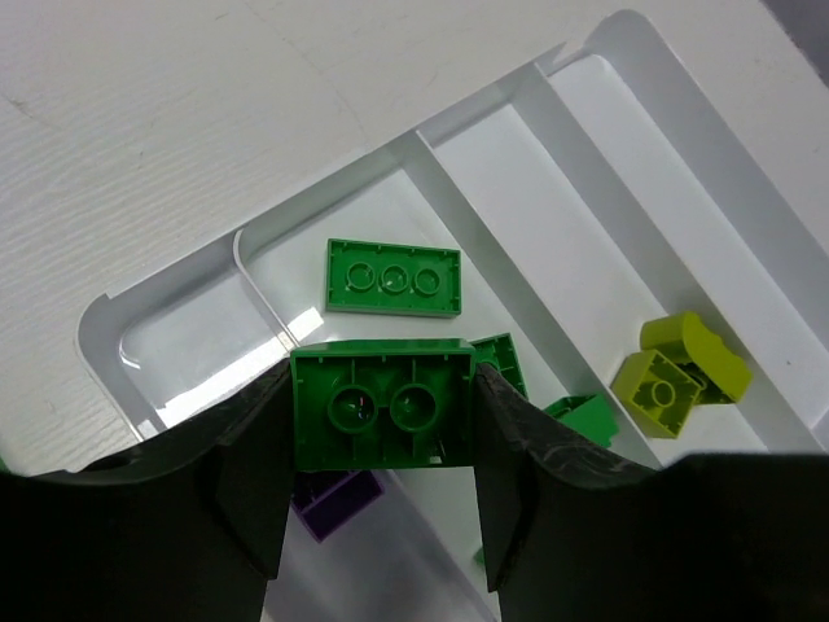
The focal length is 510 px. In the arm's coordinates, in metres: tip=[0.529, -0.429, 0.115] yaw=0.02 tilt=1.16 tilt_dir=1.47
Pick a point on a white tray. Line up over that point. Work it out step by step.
White tray: at (602, 206)
Spot straight below the gripper: (386, 373)
Gap right in the picture ~ 0.136 m
Gap up in the picture ~ 0.108 m
Picture right, in the arm's axes = (cos(yaw), sin(yaw)) = (cos(0.02), sin(0.02)) = (1.000, 0.020)
Picture up, in the arm's axes = (-sin(yaw), cos(yaw)) = (-0.020, 1.000)
Move = gap right * picture right + gap up * picture up = 0.136 * (1.000, 0.020) + 0.108 * (-0.020, 1.000) = (0.134, 0.111) m
Target = tip + move = (0.529, -0.429) + (0.134, 0.111) = (0.663, -0.318) m
Length of the move = sqrt(0.134**2 + 0.111**2) = 0.174 m
Lined up before moving (within 0.02 m)? 0.174 >= 0.02, so no
